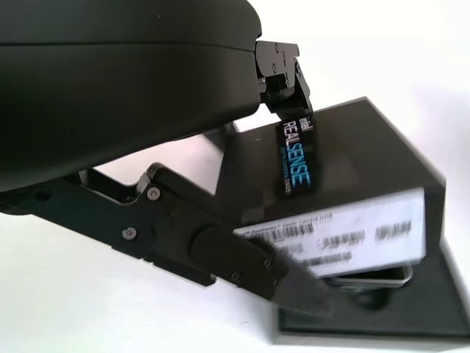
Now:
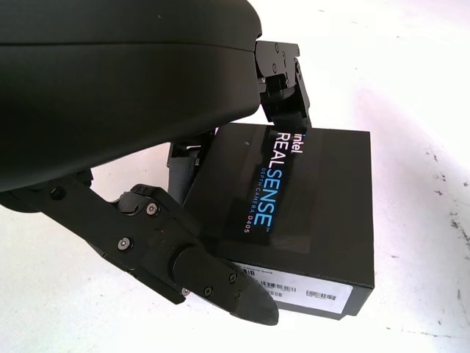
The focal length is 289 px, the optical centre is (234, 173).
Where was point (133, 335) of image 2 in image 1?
out of view
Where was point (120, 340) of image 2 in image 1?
out of view
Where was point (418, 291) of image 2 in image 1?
out of view
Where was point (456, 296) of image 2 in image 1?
out of view
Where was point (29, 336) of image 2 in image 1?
out of view
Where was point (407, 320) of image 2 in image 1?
out of view
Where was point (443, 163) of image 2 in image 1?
out of view
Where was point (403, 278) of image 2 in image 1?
out of view
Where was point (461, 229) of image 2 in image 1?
out of view
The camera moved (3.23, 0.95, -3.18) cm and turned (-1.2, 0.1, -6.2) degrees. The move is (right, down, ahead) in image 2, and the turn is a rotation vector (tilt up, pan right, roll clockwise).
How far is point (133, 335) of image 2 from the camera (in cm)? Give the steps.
In image 1: out of view, so can't triangulate
Depth by eye ~ 20.1 cm
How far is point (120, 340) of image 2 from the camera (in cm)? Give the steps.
In image 1: out of view, so can't triangulate
Depth by eye ~ 19.9 cm
